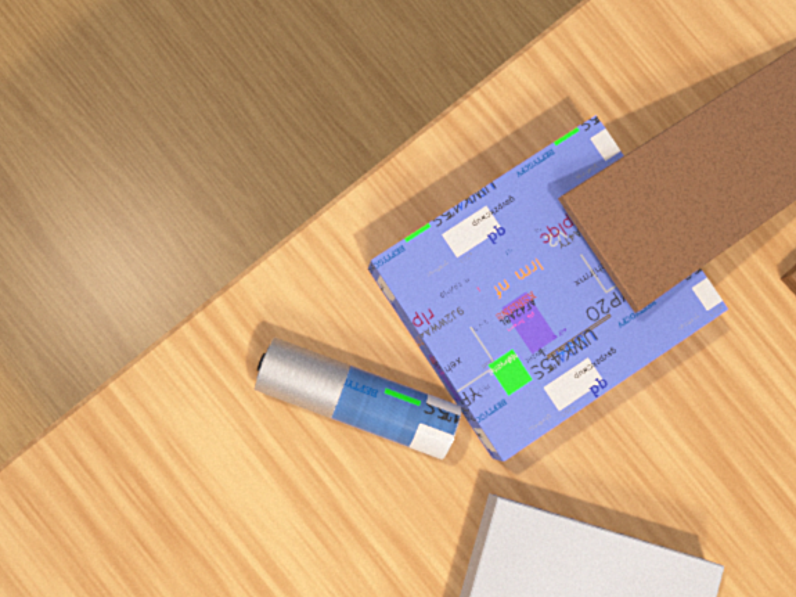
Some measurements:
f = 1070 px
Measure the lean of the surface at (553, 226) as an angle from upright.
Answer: 90 degrees
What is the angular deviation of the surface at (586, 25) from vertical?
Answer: 90 degrees
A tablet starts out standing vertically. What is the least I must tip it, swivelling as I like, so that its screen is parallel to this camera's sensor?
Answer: 82 degrees
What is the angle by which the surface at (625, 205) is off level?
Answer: 14 degrees
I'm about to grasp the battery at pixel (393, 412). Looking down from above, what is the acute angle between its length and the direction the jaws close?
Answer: 19 degrees
